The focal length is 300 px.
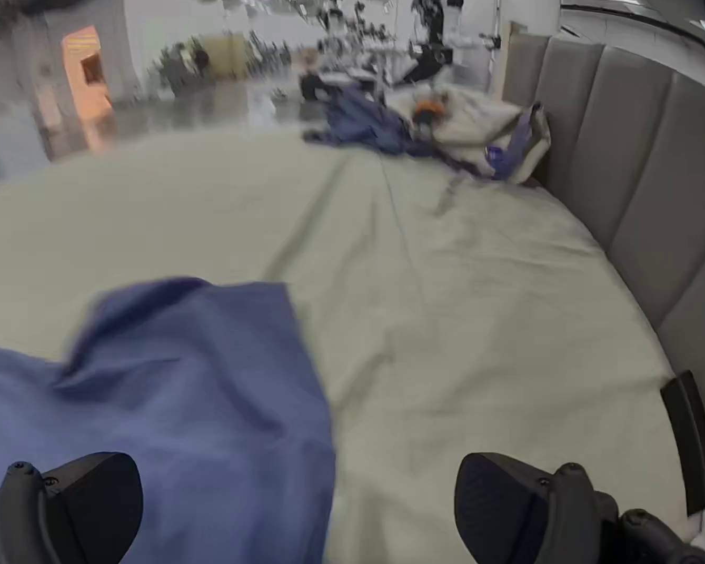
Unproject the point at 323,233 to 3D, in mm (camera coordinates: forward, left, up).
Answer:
(297, 28, 49)

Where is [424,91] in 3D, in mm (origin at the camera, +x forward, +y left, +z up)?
(571, -171, 415)

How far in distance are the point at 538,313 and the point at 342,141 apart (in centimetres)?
46.3

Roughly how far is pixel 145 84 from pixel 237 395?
7.029 metres

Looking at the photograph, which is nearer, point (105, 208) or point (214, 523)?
point (214, 523)

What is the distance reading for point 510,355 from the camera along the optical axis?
0.210 m

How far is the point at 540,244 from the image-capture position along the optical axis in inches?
13.56

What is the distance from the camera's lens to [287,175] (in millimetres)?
401

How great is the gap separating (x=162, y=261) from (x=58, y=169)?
0.732m

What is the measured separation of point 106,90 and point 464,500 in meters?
7.720

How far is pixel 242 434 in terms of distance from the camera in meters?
0.141

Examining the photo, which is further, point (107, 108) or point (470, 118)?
point (107, 108)

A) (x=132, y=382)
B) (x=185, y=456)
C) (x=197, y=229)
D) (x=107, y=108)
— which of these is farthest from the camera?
(x=107, y=108)

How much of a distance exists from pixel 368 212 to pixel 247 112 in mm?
3352

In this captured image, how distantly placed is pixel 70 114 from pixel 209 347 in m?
8.204

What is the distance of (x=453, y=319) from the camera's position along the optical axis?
0.229 meters

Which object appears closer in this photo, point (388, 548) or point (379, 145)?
point (388, 548)

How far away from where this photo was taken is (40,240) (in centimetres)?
26.0

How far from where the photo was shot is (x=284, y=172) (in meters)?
0.412

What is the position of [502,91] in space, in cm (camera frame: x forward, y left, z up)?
(63.6, -40.6, 49.7)

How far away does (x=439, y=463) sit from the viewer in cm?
14.6

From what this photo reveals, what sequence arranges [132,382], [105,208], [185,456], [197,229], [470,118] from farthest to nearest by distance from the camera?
[470,118] → [105,208] → [197,229] → [132,382] → [185,456]

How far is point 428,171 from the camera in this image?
1.530ft
